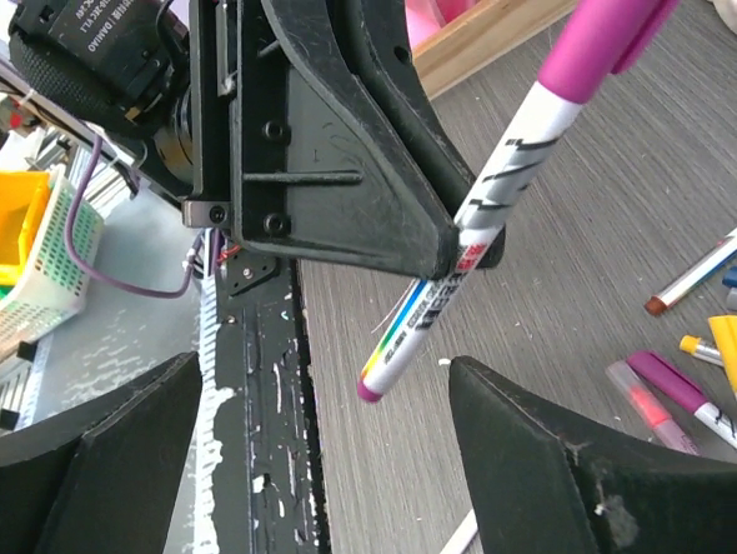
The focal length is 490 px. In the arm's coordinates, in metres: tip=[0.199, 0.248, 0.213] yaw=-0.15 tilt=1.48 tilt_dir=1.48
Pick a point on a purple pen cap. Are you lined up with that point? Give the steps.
Purple pen cap: at (650, 365)
Going straight down, the gripper lands at: (506, 494)
Error right in the picture ≈ 0.095 m
Error up in the picture ≈ 0.054 m
Picture right, in the arm's axes = (cos(yaw), sin(yaw)) = (cos(-0.15), sin(-0.15)) = (0.989, -0.149)
Picture up, in the arm's axes = (-sin(yaw), cos(yaw)) = (0.149, 0.989)
Move = error right × picture right + error up × picture up = 0.095 × (0.989, -0.149) + 0.054 × (0.149, 0.989) = (0.102, 0.039) m
New position = tip + move = (0.199, 0.248) + (0.102, 0.039) = (0.301, 0.287) m
Distance to move = √(0.102² + 0.039²) = 0.109 m
Lined up (within 0.02 m)? 0.109 ≥ 0.02, so no
